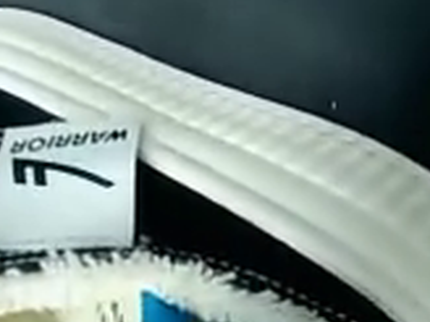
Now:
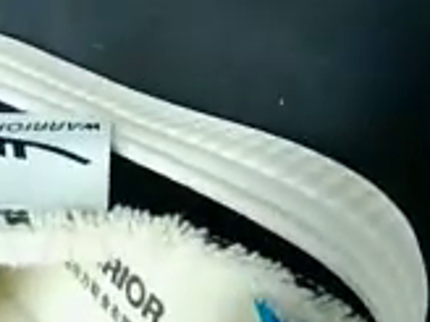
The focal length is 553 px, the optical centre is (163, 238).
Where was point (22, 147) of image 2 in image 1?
[42, 171]
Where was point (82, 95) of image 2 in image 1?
[116, 87]
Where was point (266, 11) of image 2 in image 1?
out of view
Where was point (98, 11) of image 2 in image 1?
out of view
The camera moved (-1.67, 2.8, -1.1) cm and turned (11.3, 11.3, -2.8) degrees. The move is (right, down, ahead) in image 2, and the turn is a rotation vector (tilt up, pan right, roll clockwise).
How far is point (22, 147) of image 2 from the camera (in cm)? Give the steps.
Match in image 1: (42, 171)
Lens distortion: too large to triangulate
Depth by eye ≈ 13.0 cm
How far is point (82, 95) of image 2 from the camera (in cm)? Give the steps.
Match in image 1: (116, 87)
Lens distortion: too large to triangulate
Depth by eye ≈ 15.5 cm
